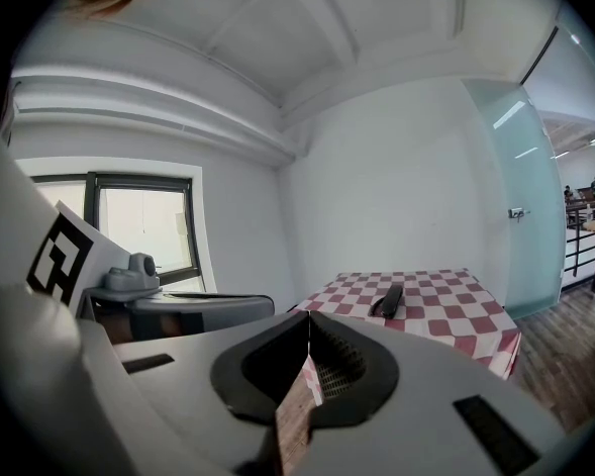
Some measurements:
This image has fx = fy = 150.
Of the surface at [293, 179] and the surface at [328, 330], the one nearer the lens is the surface at [328, 330].
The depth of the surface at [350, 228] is 1.5 meters.
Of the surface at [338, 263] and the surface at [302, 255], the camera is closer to the surface at [338, 263].
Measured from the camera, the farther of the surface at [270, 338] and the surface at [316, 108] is the surface at [316, 108].
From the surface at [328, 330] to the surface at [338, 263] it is 1.6 meters.
